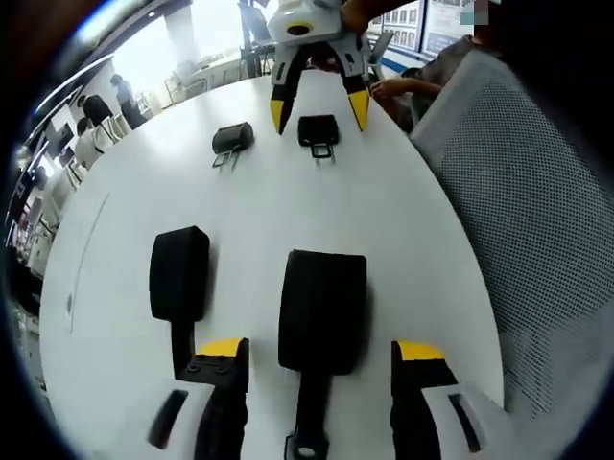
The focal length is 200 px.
camera range to point 187,130: 29.2 centimetres
point 375,387 → point 322,264 length: 9.0 centimetres
point 375,387 range from camera: 10.5 centimetres
larger camera distance point 366,248 or point 411,179: point 411,179
camera-to-point 322,264 distance: 11.6 centimetres
